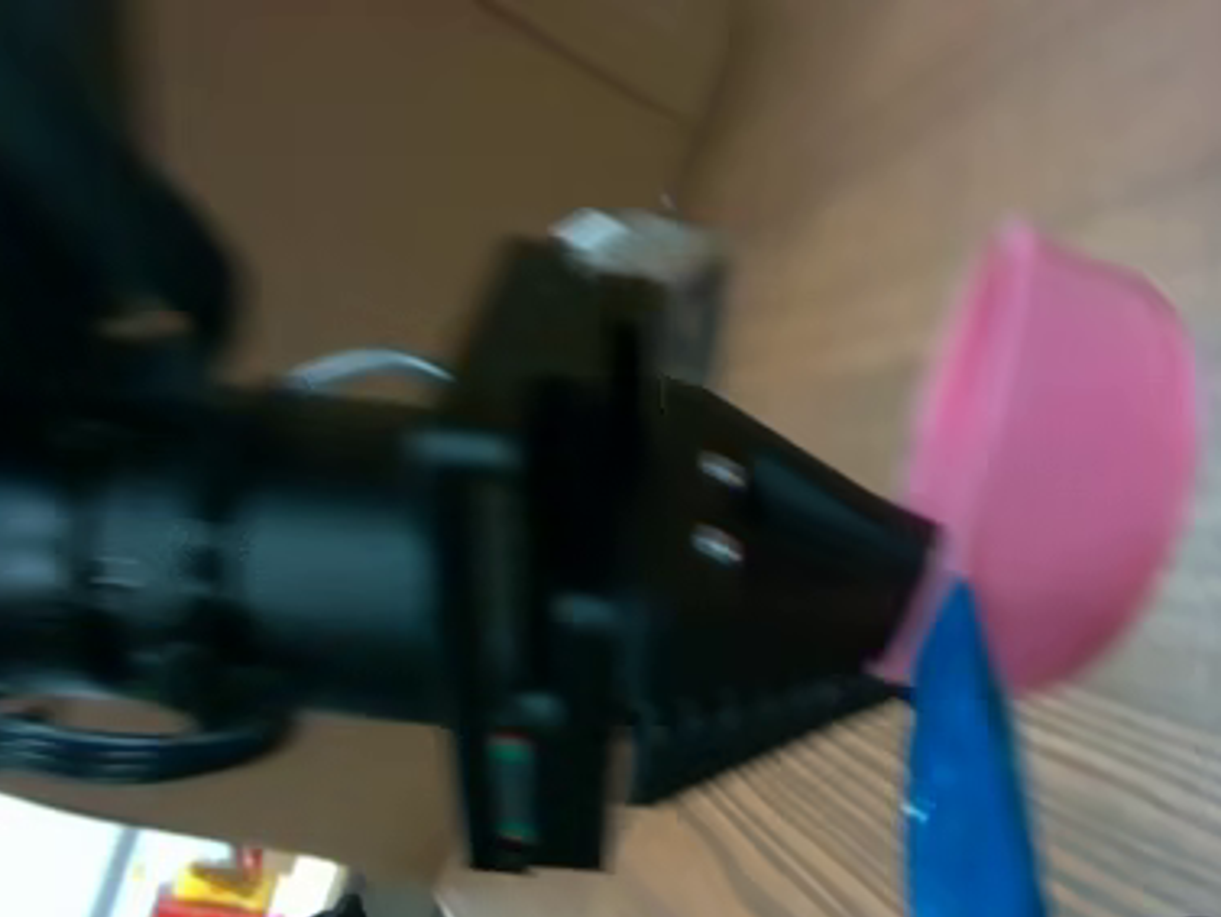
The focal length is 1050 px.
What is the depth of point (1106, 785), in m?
0.30
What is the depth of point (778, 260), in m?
0.63
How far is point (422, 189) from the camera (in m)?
0.80
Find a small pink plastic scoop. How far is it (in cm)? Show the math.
Location: (1057, 422)
Edges: (1014, 689), (1085, 261)
Apparent size = √((1085 − 1014)² + (689 − 261)²) = 434 px
Actual size ≈ 6.0 cm
Depth = focal length × actual size ÷ apparent size = 1050 × 6.0 ÷ 434 = 14.5 cm
